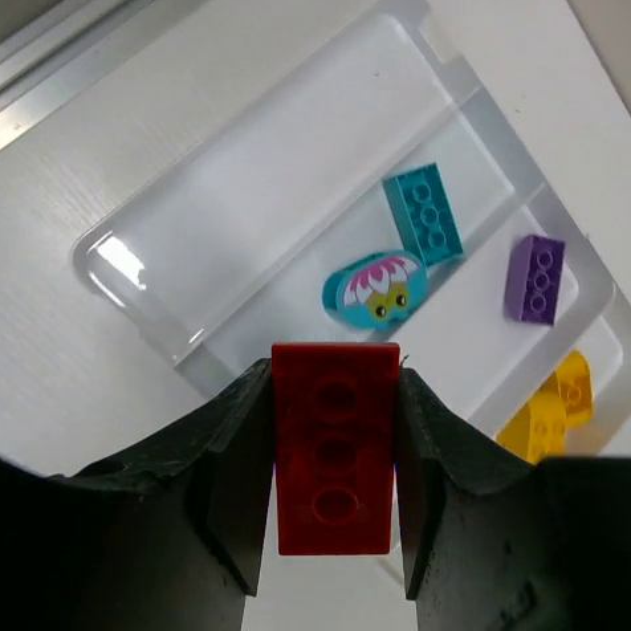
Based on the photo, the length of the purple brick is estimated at 6.2 centimetres.
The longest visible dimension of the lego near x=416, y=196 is 6.2 centimetres.
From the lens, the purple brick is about 37.6 centimetres away.
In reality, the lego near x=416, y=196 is 3.7 centimetres wide.
